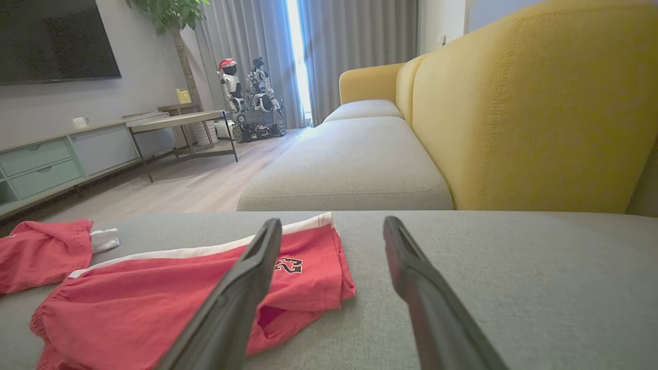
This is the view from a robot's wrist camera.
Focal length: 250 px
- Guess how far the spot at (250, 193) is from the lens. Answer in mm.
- 685 mm
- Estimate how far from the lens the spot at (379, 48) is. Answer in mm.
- 3262 mm
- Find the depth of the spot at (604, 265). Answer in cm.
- 25.2 cm
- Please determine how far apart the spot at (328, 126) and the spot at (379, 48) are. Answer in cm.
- 255.6 cm
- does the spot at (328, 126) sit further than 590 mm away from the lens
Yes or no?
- yes
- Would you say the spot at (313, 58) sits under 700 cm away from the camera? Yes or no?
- yes
